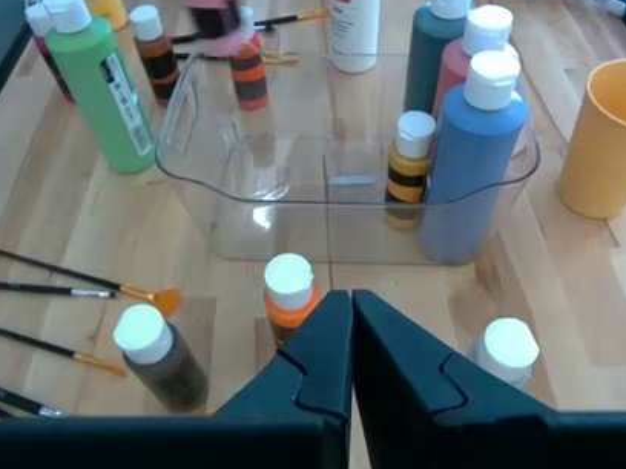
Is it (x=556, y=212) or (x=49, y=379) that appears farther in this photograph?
(x=556, y=212)

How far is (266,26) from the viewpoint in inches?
23.90

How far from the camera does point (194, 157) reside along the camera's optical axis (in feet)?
1.296

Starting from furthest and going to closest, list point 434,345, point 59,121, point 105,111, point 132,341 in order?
point 59,121 > point 105,111 > point 132,341 > point 434,345

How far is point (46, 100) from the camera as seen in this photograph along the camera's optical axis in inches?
21.45

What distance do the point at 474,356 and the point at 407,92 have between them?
0.228 m

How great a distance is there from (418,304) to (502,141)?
142 mm

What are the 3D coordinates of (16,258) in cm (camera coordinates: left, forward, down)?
(25.1, 41.8, 2.0)

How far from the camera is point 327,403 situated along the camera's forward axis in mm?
60

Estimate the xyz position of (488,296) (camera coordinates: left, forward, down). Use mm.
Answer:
(-132, 374, 47)

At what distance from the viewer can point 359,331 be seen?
3.58 inches

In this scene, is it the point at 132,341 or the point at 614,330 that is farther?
the point at 614,330

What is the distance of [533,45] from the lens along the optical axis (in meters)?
0.558

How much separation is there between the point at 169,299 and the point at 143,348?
5.11 inches

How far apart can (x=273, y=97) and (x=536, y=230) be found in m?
0.287

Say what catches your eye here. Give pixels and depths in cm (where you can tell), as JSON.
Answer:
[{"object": "clear rectangular plastic tray", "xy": [330, 189]}, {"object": "small yellow-banded bottle", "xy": [408, 166], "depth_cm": 35.2}]

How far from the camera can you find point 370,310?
9.3 centimetres

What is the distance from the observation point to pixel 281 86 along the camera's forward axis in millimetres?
538
